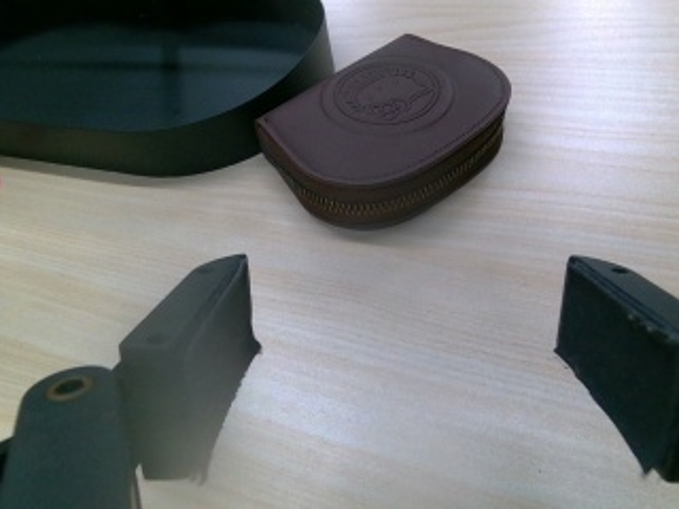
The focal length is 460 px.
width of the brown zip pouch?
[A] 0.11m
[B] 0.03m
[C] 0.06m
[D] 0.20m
A
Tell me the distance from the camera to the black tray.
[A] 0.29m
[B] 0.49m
A
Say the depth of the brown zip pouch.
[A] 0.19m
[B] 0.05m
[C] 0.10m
A
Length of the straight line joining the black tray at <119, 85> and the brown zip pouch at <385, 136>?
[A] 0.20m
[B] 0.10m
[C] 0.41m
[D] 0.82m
A
